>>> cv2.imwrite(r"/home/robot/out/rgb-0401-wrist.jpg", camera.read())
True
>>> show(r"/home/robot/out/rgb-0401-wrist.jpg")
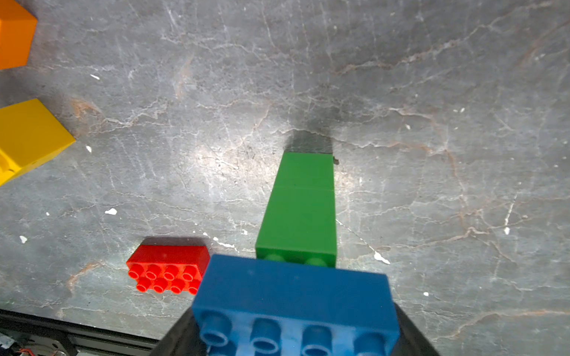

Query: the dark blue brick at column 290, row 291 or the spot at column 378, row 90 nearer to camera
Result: dark blue brick at column 290, row 291
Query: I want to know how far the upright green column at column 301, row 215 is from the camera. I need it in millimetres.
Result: 110
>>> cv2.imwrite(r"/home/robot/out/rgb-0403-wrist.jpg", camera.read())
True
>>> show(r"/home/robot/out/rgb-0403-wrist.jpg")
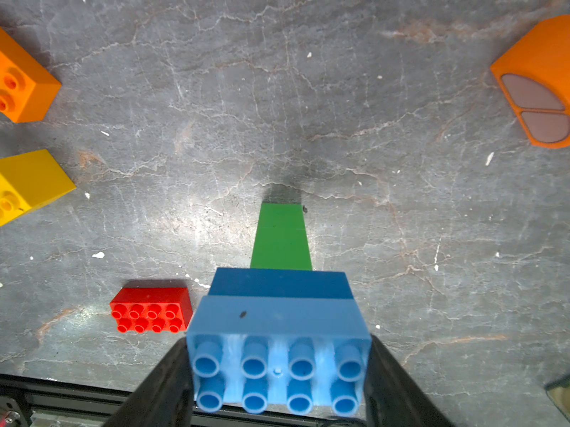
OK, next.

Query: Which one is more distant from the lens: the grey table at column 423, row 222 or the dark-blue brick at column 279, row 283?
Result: grey table
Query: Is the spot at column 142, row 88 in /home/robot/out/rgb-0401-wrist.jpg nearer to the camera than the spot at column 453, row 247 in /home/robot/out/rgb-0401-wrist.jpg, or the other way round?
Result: spot at column 142, row 88 in /home/robot/out/rgb-0401-wrist.jpg
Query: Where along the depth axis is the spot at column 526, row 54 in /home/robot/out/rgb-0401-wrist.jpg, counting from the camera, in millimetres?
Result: 115
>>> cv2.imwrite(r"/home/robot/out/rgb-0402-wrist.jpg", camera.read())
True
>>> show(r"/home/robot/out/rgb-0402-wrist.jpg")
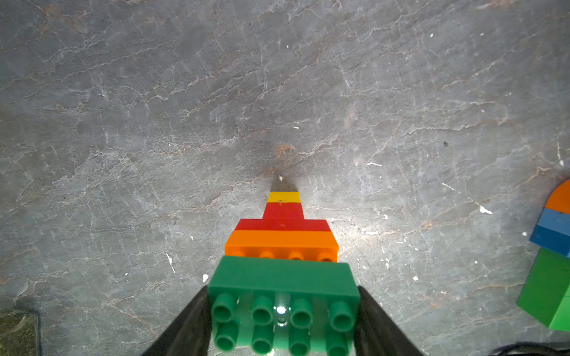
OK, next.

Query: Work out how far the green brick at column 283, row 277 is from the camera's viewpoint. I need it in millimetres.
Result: 87
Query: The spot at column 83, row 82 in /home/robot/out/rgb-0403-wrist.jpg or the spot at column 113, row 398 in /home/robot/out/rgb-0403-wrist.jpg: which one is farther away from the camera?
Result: spot at column 113, row 398 in /home/robot/out/rgb-0403-wrist.jpg
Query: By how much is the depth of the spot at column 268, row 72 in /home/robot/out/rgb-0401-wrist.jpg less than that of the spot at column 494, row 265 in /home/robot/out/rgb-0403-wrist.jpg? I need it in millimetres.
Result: 73
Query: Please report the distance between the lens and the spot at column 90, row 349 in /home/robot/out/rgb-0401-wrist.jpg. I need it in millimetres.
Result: 349
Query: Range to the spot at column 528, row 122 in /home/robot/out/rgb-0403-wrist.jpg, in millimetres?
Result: 158
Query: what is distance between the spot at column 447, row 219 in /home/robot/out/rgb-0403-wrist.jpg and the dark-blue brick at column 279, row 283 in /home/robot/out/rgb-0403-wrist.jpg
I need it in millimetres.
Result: 160
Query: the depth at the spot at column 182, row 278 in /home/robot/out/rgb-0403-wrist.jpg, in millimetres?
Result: 218
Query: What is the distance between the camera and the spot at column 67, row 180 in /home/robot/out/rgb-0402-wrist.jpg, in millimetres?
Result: 222
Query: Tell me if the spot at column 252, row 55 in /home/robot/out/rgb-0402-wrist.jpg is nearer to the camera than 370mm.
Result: Yes.
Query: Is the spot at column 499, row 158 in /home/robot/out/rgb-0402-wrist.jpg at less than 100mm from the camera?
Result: No.
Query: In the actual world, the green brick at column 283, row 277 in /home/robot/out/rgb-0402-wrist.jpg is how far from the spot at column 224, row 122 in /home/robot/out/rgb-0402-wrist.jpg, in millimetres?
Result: 165
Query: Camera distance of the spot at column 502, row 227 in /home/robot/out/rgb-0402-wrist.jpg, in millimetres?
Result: 223
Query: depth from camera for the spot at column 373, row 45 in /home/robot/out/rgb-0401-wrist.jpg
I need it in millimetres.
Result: 123
